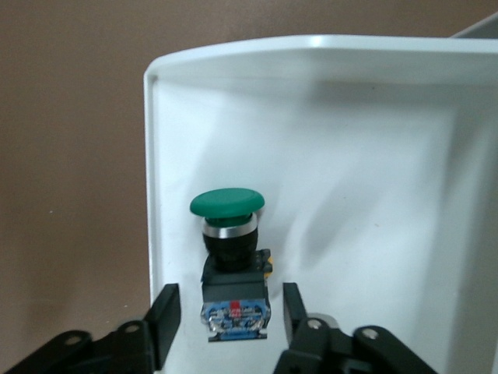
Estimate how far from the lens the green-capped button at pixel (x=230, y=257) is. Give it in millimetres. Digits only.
134

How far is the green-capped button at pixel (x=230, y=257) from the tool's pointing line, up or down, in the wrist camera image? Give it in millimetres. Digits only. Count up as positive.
32

